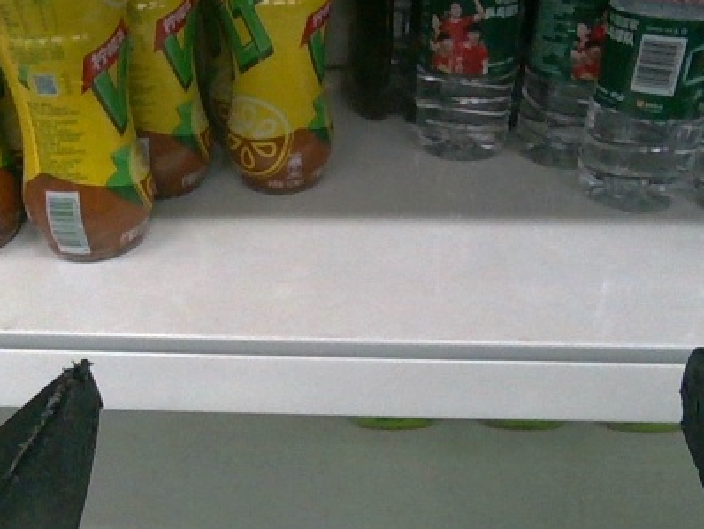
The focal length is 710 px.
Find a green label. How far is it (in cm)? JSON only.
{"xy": [662, 64], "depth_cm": 37.6}
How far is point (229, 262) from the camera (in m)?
0.379
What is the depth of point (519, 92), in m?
0.479
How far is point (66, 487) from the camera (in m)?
0.088
